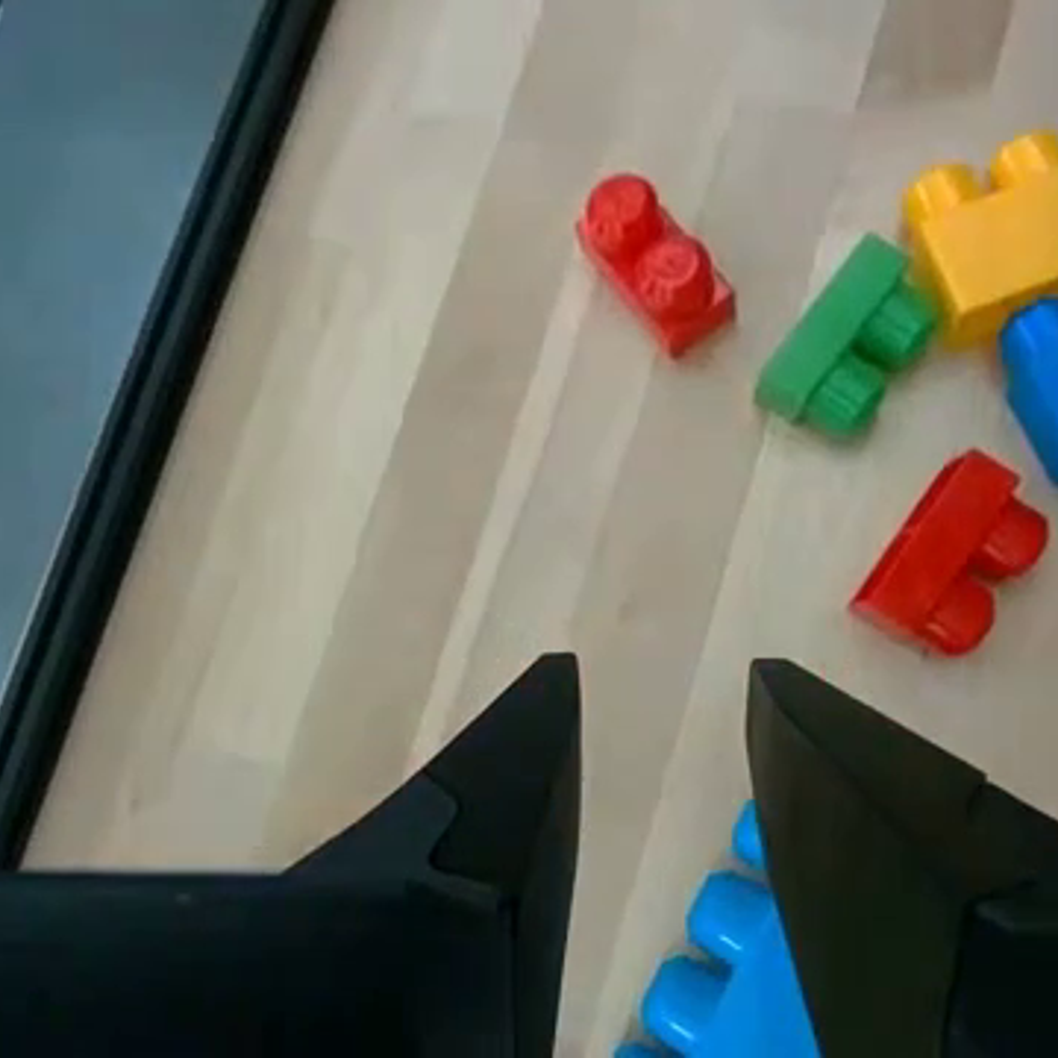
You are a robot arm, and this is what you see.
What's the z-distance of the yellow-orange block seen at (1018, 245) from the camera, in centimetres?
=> Maybe 32.1 centimetres.
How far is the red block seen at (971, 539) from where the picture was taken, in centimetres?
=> The camera is 30.8 centimetres from the red block seen at (971, 539).
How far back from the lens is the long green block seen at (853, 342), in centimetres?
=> 33.4 centimetres or so.
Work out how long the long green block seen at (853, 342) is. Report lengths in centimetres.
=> 6.1 centimetres or so.
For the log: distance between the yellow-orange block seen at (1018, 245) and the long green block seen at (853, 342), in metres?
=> Looks like 0.062 metres.
